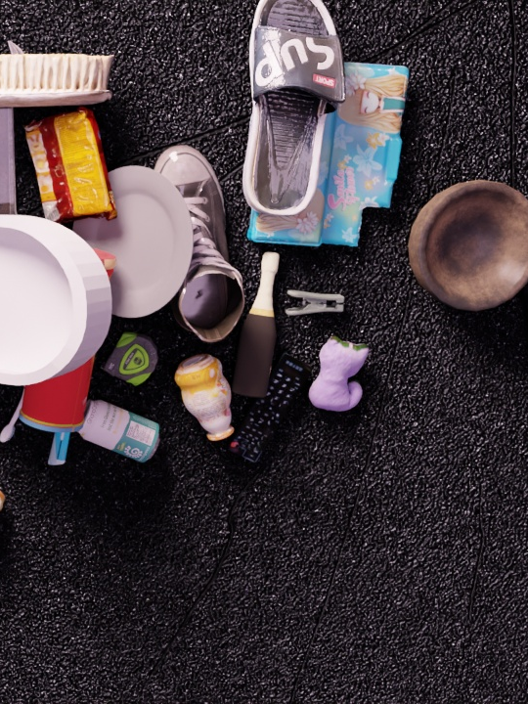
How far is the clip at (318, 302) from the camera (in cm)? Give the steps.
Opposite edges: (287, 294), (344, 297)
True size parallel to the image plane ≈ 7.5 cm
Size in pixels = √((344 - 287)² + (297 - 294)²) = 57 px
Focal length ≈ 900 px
Depth = focal length · true size / size in pixels = 900 · 7.5 / 57 = 118.4 cm
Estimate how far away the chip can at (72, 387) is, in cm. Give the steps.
Opposite edges: (92, 248), (54, 430)
True size parallel to the image plane ≈ 22.4 cm
Size in pixels = √((92 - 54)² + (430 - 248)²) = 186 px
Depth = focal length · true size / size in pixels = 900 · 22.4 / 186 = 108.4 cm
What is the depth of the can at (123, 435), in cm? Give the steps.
Opposite edges: (85, 416), (158, 446)
True size parallel to the image plane ≈ 10.1 cm
Size in pixels = √((158 - 85)² + (446 - 416)²) = 79 px
Depth = focal length · true size / size in pixels = 900 · 10.1 / 79 = 115.1 cm
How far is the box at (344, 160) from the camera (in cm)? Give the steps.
Opposite edges: (408, 69), (294, 246)
True size parallel to the image plane ≈ 26.0 cm
Size in pixels = √((408 - 294)² + (246 - 69)²) = 211 px
Depth = focal length · true size / size in pixels = 900 · 26.0 / 211 = 110.9 cm
